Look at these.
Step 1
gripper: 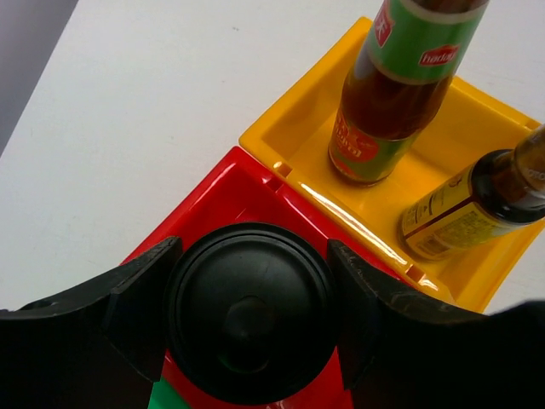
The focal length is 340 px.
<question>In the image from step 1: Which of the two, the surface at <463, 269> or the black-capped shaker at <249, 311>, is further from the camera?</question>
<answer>The surface at <463, 269></answer>
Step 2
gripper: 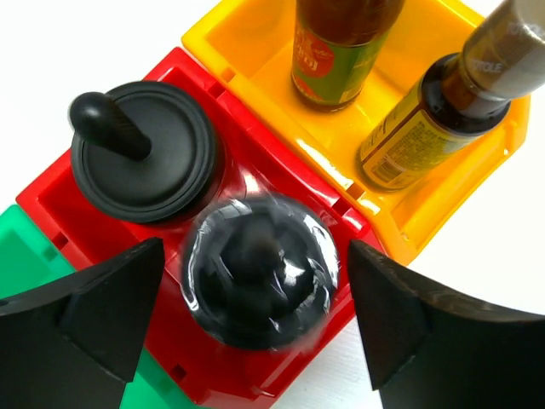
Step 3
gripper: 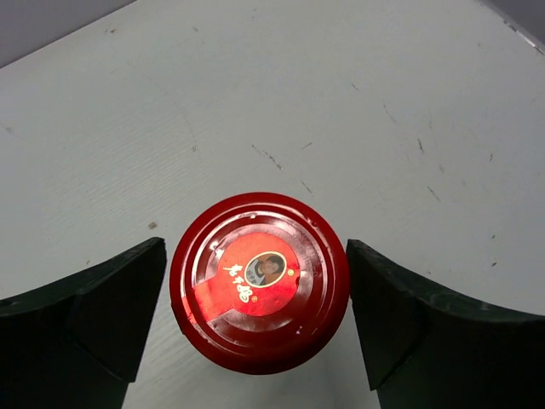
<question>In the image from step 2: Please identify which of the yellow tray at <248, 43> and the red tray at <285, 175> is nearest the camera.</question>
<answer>The red tray</answer>
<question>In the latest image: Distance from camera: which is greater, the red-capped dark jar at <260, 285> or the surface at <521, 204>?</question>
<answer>The surface at <521, 204></answer>
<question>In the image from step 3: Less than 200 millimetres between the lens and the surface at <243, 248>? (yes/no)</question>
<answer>Yes</answer>
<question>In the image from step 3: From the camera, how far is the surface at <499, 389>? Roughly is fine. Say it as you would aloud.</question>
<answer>Fifty-five millimetres</answer>
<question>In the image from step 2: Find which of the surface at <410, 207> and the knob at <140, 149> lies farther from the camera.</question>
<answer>The surface at <410, 207></answer>
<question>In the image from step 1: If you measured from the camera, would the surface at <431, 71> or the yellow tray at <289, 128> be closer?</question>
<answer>The surface at <431, 71></answer>
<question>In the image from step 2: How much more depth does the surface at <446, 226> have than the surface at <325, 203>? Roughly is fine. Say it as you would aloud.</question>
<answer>Seventy-two millimetres</answer>
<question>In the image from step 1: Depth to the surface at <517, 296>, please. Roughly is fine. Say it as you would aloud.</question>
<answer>Two hundred thirty-nine millimetres</answer>
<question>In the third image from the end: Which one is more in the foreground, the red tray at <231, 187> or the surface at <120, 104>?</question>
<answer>The red tray at <231, 187></answer>
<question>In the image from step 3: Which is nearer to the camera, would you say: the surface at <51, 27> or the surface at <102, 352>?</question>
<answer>The surface at <102, 352></answer>
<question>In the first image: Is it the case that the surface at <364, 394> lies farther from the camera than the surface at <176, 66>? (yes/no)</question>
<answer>No</answer>
